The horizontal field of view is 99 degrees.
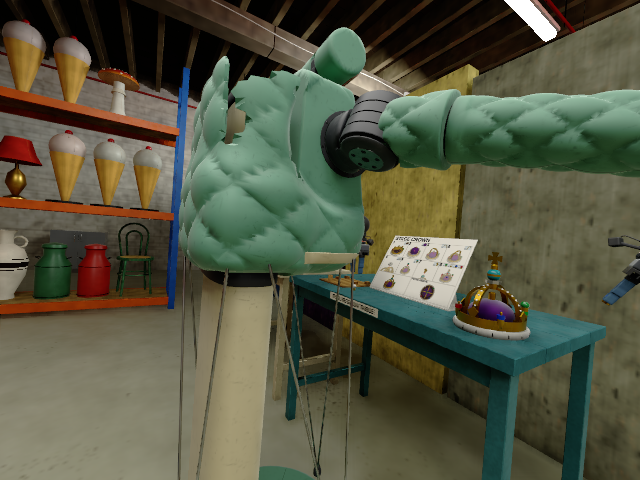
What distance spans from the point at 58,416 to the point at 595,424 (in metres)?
2.680

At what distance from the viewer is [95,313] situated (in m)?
3.090

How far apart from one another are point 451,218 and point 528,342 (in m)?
1.361

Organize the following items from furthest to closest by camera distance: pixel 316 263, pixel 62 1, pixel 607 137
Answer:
pixel 62 1
pixel 316 263
pixel 607 137

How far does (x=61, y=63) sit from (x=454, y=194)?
164.86 inches

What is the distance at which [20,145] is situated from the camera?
2847mm

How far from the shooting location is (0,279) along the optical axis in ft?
9.154

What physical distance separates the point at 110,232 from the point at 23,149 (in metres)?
3.371

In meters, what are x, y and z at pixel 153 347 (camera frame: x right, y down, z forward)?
(-1.420, 0.917, 2.351)

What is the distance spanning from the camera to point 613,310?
1.261 metres

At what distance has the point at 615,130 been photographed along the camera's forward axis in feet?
1.133

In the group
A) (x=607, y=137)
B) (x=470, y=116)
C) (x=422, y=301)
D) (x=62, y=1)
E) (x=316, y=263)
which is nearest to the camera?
(x=607, y=137)

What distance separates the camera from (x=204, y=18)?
345.1 centimetres

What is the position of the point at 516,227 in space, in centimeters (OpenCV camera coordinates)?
(115.1, -7.3, 161.4)

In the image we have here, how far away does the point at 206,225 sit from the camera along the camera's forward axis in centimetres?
49.4

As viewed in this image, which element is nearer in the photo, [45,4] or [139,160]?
[139,160]

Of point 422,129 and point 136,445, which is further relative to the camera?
point 136,445

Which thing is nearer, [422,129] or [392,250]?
[422,129]

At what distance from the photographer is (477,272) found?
179.1cm

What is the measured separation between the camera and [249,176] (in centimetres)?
50.7

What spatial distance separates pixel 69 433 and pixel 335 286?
1489 millimetres

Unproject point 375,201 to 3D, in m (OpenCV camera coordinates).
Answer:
(0.529, -0.367, 2.629)

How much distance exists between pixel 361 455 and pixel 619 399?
119.0cm
